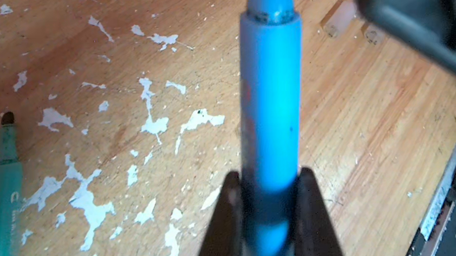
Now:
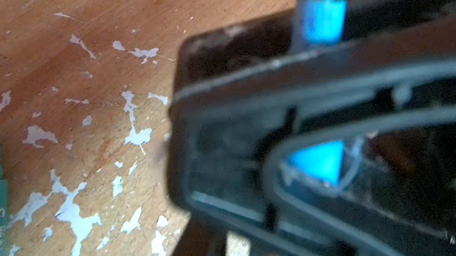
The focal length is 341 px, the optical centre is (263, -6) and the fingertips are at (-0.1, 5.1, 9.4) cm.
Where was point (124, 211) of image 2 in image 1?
[138, 201]
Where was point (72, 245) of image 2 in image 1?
[84, 232]
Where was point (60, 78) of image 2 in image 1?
[77, 60]
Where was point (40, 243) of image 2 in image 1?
[53, 229]
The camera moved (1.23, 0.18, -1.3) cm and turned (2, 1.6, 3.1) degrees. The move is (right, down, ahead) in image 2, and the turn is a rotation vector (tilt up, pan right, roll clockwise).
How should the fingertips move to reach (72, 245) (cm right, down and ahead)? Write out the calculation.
In image 1: (84, 232)
Lens distortion: small, but non-square pixels can throw off triangulation
Depth by eye ≈ 19.9 cm
Right of the camera ≈ -11.2 cm
Down from the camera ≈ 13.7 cm
Offset = (right, down, depth) - fingertips = (-11.2, 13.7, 19.9) - (-0.1, 5.1, 9.4) = (-11.1, 8.6, 10.5) cm
Between the fingers? no
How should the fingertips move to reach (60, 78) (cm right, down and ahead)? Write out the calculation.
In image 1: (77, 60)
Lens distortion: small
Corrected for the turn = (77, 60) rotated by (-2, -1.6, -3.1) degrees = (67, 84)
Shift in x = 67 - 60 = 7 px, too small to triangulate
Depth by eye ≈ 23.1 cm
Right of the camera ≈ -13.8 cm
Down from the camera ≈ 5.3 cm
Offset = (right, down, depth) - fingertips = (-13.8, 5.3, 23.1) - (-0.1, 5.1, 9.4) = (-13.7, 0.2, 13.7) cm
Between the fingers? no
